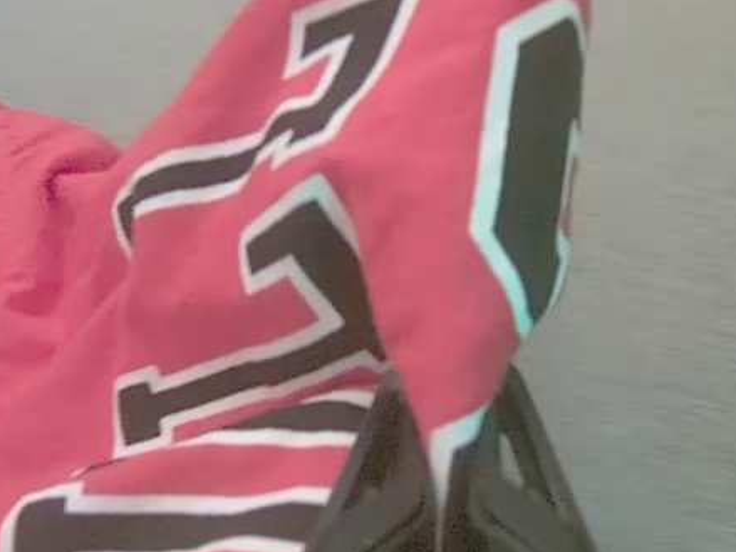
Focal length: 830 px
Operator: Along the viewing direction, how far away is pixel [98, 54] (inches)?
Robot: ~13.4 inches
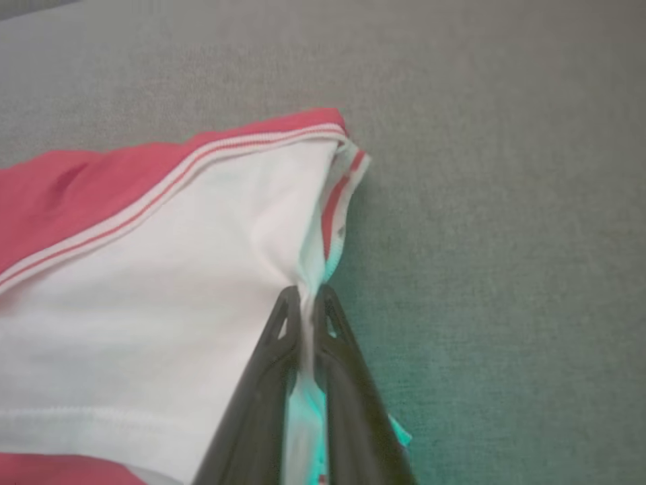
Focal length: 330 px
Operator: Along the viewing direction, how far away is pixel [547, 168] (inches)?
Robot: ~7.0 inches
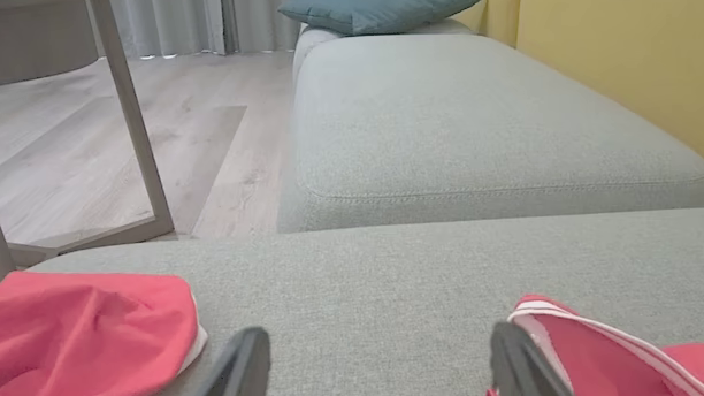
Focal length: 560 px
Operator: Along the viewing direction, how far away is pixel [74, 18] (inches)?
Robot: ~40.5 inches
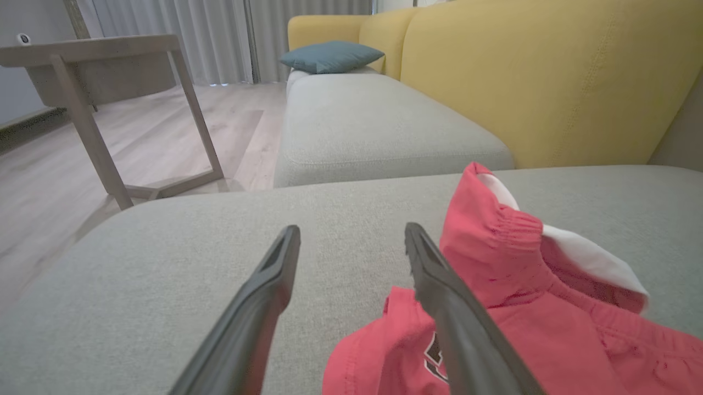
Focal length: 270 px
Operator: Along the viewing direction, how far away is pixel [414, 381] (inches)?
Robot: ~5.3 inches
